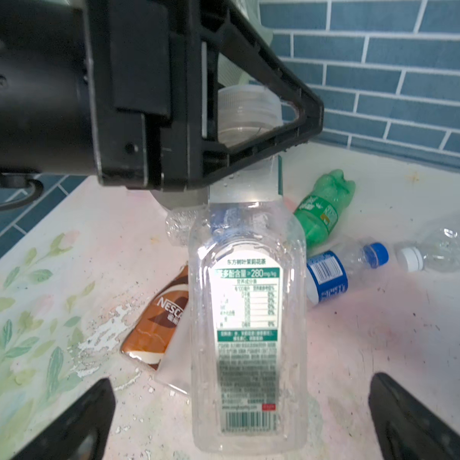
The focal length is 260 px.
If you push the cap @ (409,259) sideways from its right side, as seen from the camera, does it move toward the gripper or away from the gripper?
A. toward the gripper
B. away from the gripper
A
If the cap @ (409,259) were knocked straight sideways toward the closer of the photo's left and right edges, which edge would it head for, right or left?
A. right
B. left
A
